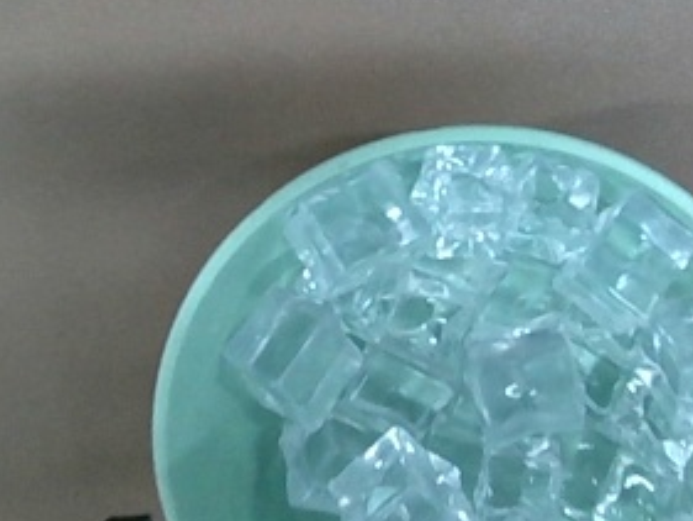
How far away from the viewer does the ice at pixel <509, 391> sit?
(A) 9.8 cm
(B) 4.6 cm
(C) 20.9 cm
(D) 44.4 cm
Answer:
(C) 20.9 cm
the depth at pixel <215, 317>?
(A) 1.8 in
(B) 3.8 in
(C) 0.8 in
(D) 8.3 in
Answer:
(D) 8.3 in
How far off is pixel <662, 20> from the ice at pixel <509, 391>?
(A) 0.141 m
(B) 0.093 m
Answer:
(B) 0.093 m
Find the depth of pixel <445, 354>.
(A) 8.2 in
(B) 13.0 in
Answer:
(A) 8.2 in
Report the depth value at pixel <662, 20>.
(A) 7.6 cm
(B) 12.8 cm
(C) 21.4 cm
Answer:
(C) 21.4 cm
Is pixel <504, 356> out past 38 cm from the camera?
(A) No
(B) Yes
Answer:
(A) No
